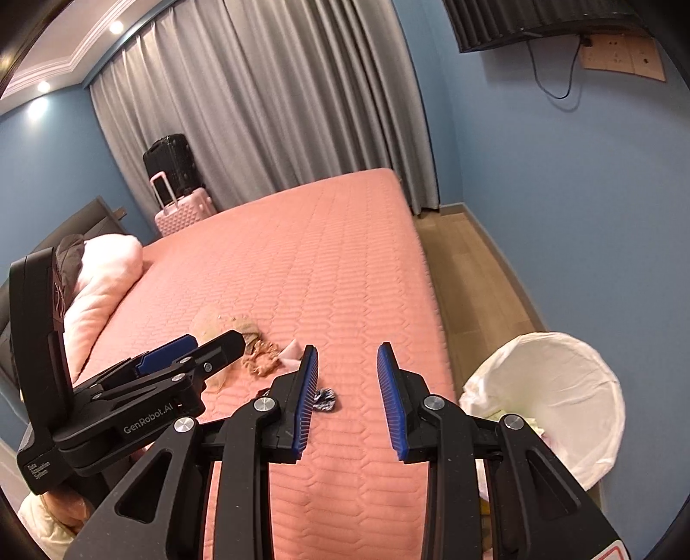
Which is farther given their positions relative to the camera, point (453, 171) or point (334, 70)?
point (453, 171)

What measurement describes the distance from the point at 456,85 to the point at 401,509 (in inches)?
63.63

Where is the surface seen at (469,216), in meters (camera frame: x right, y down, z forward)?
(0.774, -0.450, 1.503)

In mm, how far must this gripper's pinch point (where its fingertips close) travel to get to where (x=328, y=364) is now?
288

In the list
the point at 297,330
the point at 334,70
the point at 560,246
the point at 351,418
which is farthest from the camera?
the point at 334,70

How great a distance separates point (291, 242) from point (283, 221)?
0.20 metres

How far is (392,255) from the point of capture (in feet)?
1.93

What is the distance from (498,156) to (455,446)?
1.20 meters

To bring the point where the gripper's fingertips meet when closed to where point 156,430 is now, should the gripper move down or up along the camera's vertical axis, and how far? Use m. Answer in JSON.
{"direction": "down", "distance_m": 0.024}

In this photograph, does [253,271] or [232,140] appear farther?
[232,140]

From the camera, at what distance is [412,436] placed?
0.07 m

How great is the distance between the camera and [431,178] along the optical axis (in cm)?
157.3

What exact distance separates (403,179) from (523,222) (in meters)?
0.94

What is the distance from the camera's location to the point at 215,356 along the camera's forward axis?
135 millimetres

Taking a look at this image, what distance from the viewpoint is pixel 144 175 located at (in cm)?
161.7

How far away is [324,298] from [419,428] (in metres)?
0.47

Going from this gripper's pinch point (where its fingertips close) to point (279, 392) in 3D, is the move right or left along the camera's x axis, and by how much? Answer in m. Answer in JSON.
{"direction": "left", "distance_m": 0.025}

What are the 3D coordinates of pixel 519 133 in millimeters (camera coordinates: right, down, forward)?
(599, -536, 660)

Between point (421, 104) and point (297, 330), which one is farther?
point (421, 104)

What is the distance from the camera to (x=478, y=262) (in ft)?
4.06

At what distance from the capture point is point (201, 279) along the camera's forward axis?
78.1 centimetres

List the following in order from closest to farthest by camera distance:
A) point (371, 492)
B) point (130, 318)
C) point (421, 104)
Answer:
1. point (371, 492)
2. point (130, 318)
3. point (421, 104)

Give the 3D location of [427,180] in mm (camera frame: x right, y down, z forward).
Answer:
(532, -710, 1596)

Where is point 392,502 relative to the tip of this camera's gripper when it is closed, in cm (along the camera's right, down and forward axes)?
(5.1, 20.5, 9.6)

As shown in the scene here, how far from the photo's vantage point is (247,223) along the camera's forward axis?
1056 millimetres

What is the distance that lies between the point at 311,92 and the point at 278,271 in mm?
1263

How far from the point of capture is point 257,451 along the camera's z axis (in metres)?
0.06
